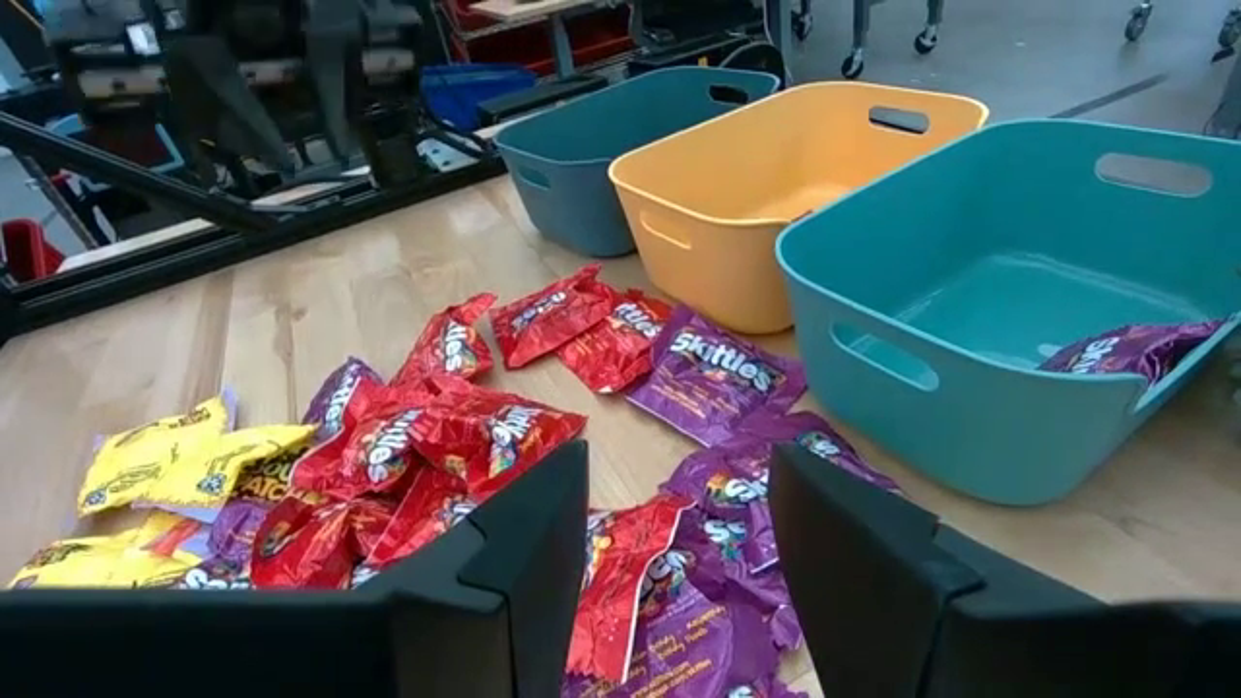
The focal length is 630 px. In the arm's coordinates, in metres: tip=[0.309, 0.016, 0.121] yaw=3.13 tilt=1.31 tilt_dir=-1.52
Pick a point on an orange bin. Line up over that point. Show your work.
Orange bin: at (722, 183)
Where the gripper would land: below the image
Gap right in the image ≈ 0.036 m
Gap up in the image ≈ 0.347 m
Image right, in the arm's axes = (cos(yaw), sin(yaw)) = (cos(3.13), sin(3.13)) = (-1.000, 0.012)
Image up, in the arm's axes = (-sin(yaw), cos(yaw)) = (-0.012, -1.000)
Move = gap right * image right + gap up * image up = 0.036 * (-1.000, 0.012) + 0.347 * (-0.012, -1.000) = (-0.040, -0.347) m
Goal = tip + move = (0.309, 0.016) + (-0.040, -0.347) = (0.269, -0.331) m
Distance to move = sqrt((-0.040)^2 + (-0.347)^2) = 0.349 m
Lined up to begin with (within 0.02 m)? 0.349 >= 0.02, so no
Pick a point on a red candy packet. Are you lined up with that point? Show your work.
Red candy packet: at (540, 320)
Where the gripper would land: below the image
Gap right in the image ≈ -0.090 m
Gap up in the image ≈ 0.241 m
Image right, in the arm's axes = (cos(yaw), sin(yaw)) = (cos(3.13), sin(3.13)) = (-1.000, 0.012)
Image up, in the arm's axes = (-sin(yaw), cos(yaw)) = (-0.012, -1.000)
Move = gap right * image right + gap up * image up = -0.090 * (-1.000, 0.012) + 0.241 * (-0.012, -1.000) = (0.087, -0.242) m
Goal = tip + move = (0.309, 0.016) + (0.087, -0.242) = (0.396, -0.226) m
Distance to move = sqrt(0.087^2 + (-0.242)^2) = 0.257 m
Lined up (within 0.02 m)? 0.257 >= 0.02, so no
